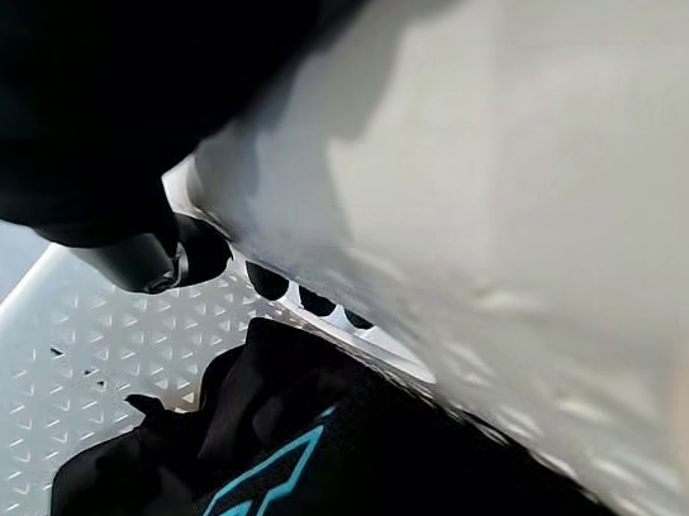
| range to the spot at <172, 338> | 0.19 m |
| the spot at <379, 135> z distance from camera | 0.05 m |
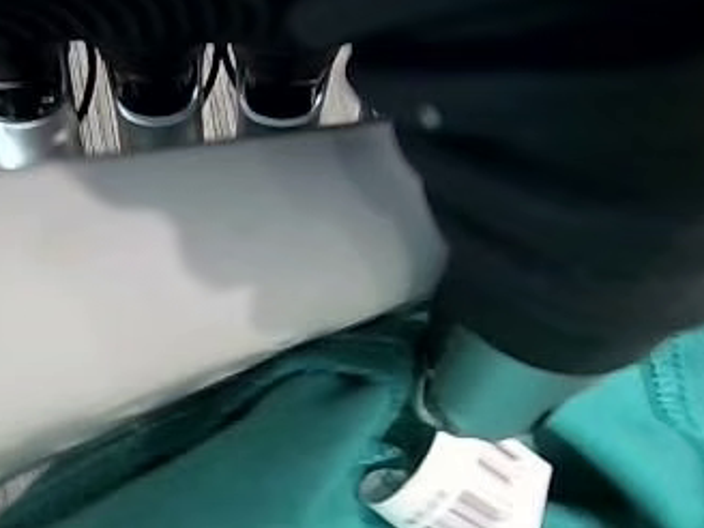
| range to the spot at <95, 426> | 0.08 m |
| the spot at <273, 116> z distance from camera | 0.13 m |
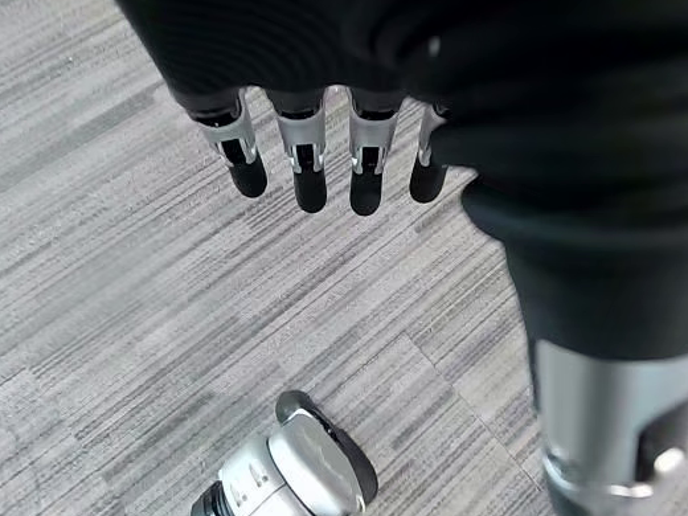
| range to the spot at <72, 205> | 0.61 m |
| the spot at <32, 150> z distance from camera | 0.62 m |
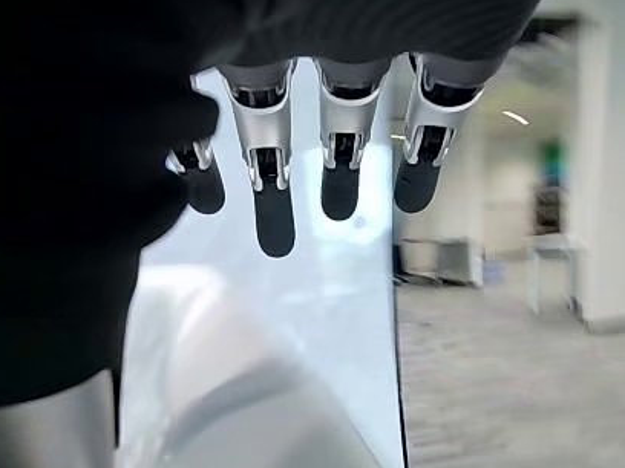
| range to the spot at <310, 8> | 0.08 m |
| the spot at <330, 185> z distance from camera | 0.18 m |
